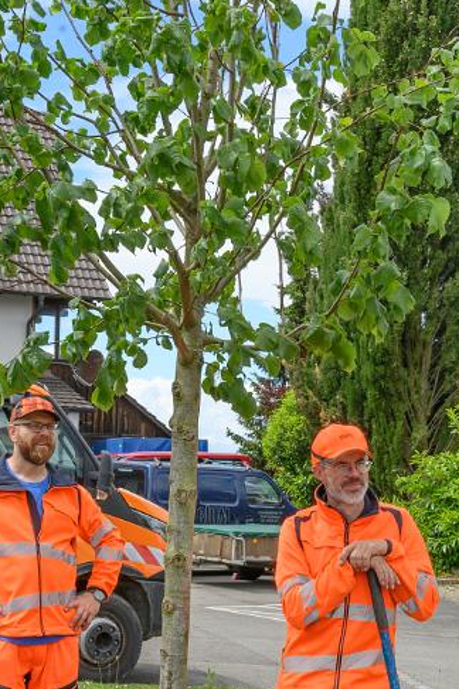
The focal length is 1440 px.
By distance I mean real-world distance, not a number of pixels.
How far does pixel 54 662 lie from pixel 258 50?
3.06 meters

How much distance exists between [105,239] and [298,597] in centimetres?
145

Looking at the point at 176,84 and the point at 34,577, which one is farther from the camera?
the point at 34,577

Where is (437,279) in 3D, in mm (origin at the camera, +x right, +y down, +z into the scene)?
(4048, -1276, 28457)

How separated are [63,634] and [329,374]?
22.4m

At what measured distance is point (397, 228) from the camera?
167 inches

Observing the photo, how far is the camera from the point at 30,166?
4.84 meters

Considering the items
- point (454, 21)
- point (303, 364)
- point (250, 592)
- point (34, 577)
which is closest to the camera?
point (303, 364)

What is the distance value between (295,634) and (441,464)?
20.4m

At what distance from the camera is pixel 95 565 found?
6427 millimetres

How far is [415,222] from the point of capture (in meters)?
4.18

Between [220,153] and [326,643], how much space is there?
5.85 feet

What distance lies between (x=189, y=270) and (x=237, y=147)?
2.32ft

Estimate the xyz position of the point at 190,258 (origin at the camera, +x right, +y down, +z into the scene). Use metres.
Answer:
(-0.12, -0.26, 4.27)

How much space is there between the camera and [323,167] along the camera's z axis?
14.9 feet

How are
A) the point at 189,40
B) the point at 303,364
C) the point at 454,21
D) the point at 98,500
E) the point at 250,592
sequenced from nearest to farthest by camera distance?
the point at 189,40
the point at 303,364
the point at 98,500
the point at 250,592
the point at 454,21

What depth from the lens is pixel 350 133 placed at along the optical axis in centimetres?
454

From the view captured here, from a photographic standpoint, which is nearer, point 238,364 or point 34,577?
point 238,364

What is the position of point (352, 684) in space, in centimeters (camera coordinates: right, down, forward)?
(41, 113, 483)

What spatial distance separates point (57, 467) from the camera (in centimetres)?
1141

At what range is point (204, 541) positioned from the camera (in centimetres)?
2227

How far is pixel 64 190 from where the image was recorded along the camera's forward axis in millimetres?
3915

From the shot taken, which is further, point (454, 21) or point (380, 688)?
point (454, 21)
